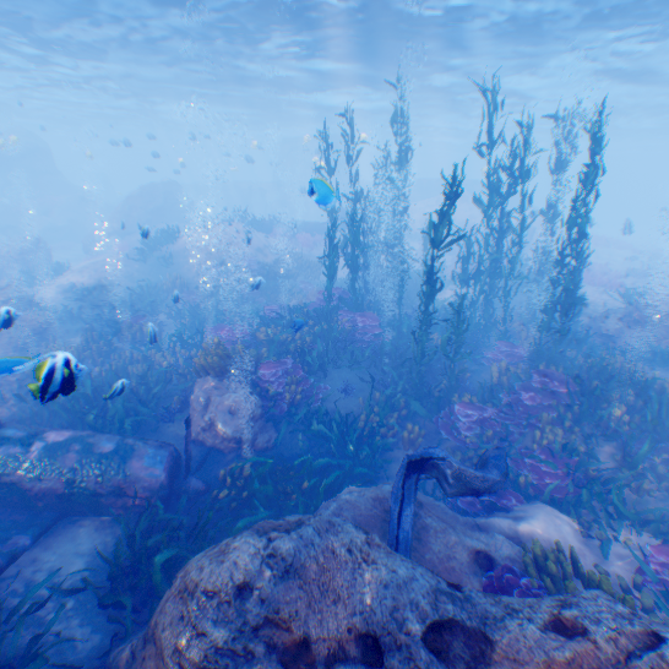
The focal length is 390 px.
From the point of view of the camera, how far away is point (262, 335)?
12470mm

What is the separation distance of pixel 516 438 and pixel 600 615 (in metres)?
5.95

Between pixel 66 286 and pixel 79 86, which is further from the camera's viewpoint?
pixel 79 86

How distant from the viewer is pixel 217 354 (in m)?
9.79

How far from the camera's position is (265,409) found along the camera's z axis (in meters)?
9.73

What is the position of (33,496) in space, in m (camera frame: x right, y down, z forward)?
(-5.22, 2.82, 6.72)

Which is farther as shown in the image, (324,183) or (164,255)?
(164,255)

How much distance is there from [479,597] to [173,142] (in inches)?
3254

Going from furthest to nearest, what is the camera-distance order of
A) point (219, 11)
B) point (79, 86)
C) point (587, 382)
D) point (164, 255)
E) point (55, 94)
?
point (55, 94) > point (79, 86) > point (164, 255) > point (219, 11) > point (587, 382)

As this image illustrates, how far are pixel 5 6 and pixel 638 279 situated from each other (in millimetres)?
38367

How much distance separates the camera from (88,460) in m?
6.94

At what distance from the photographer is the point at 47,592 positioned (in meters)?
5.62

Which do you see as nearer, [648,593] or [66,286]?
[648,593]

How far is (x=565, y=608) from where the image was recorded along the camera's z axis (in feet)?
12.2

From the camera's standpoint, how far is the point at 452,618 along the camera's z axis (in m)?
3.76

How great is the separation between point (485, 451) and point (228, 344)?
848 centimetres

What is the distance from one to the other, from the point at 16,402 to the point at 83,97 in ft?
122

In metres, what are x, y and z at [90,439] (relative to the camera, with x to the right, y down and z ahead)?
(-4.55, 1.96, 7.24)

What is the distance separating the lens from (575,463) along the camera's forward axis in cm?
845

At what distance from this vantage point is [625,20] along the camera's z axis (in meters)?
17.7

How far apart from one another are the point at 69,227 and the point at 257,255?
2508 cm

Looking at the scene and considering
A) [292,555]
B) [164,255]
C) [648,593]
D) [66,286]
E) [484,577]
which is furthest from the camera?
[164,255]

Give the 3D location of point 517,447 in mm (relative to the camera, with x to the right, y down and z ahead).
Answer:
(4229, 2628, 9057)
